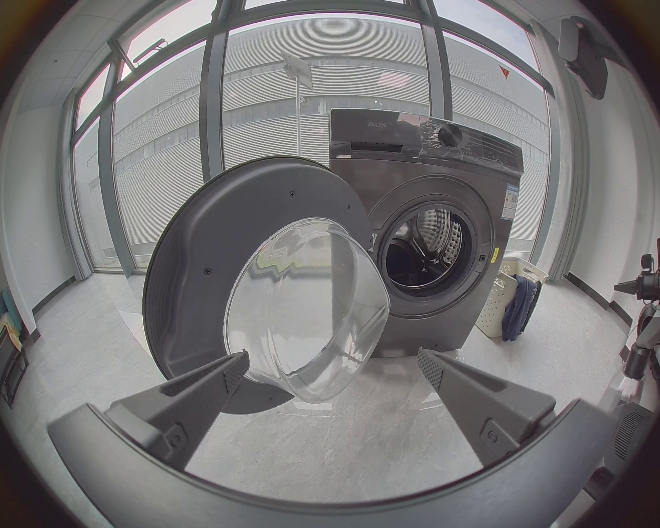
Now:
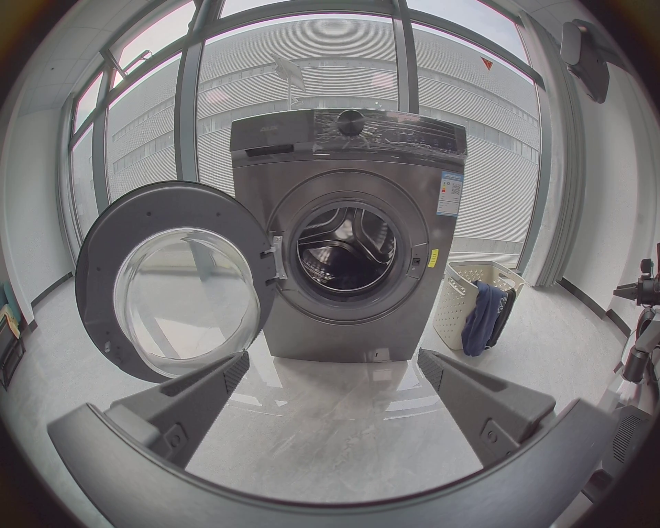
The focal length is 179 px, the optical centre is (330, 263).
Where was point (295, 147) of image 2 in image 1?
[403, 149]
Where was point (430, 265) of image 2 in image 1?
[492, 261]
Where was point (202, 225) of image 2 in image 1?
[333, 217]
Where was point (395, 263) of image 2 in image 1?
[463, 259]
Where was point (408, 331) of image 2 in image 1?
[465, 321]
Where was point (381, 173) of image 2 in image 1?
[468, 181]
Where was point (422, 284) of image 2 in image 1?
[484, 277]
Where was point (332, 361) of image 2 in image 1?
[394, 355]
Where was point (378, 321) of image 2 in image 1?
[445, 313]
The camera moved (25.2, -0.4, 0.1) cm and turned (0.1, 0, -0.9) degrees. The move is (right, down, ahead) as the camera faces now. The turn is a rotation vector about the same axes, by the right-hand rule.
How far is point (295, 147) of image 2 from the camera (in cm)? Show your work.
Same point in image 1: (403, 149)
Lens distortion: too large to triangulate
Estimated depth ≈ 35.3 cm
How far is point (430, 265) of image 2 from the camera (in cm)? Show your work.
Same point in image 1: (492, 261)
Lens distortion: too large to triangulate
Estimated depth ≈ 46.2 cm
